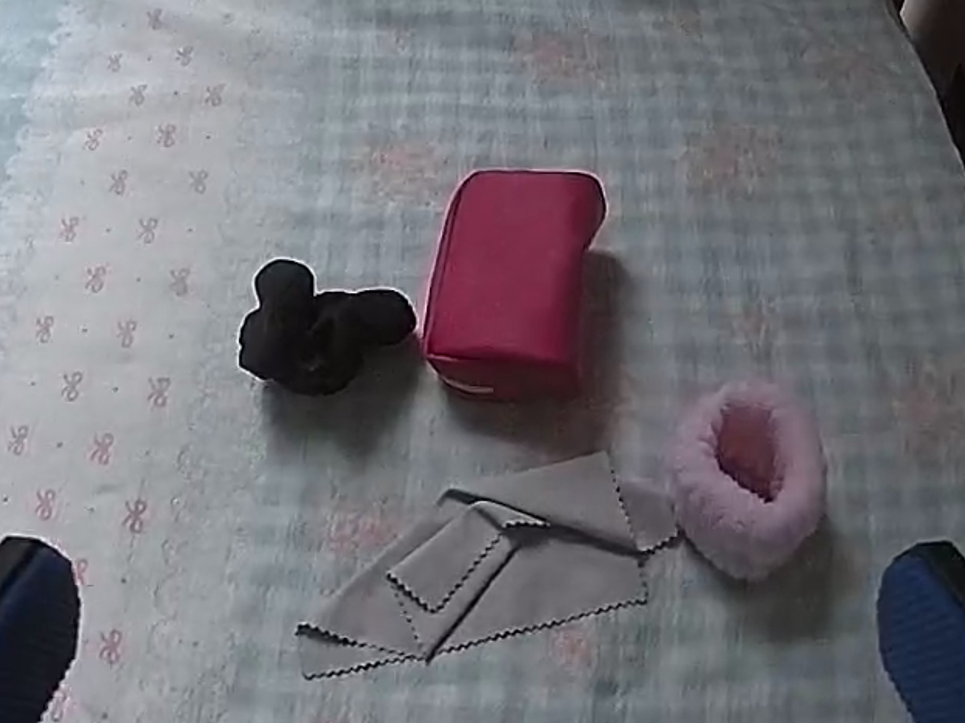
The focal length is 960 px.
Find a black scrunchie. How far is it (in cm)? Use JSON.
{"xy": [323, 326], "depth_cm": 40.7}
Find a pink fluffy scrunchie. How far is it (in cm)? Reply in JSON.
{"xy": [750, 481], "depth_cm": 36.2}
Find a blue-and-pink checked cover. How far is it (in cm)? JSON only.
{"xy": [315, 28], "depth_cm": 55.2}
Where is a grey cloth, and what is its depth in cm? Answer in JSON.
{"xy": [494, 571], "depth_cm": 37.7}
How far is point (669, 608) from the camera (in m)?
0.36
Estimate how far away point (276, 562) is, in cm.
38.7
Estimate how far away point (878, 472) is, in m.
0.39
